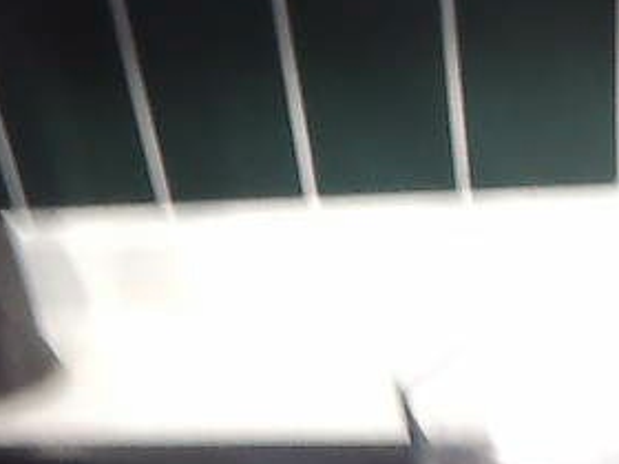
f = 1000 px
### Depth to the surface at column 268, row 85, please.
approximately 48.8cm

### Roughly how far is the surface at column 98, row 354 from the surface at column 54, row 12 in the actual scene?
approximately 16.5cm

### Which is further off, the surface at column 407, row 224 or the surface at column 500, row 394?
the surface at column 407, row 224

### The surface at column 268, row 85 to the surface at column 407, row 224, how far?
approximately 9.3cm

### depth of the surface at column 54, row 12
approximately 49.9cm

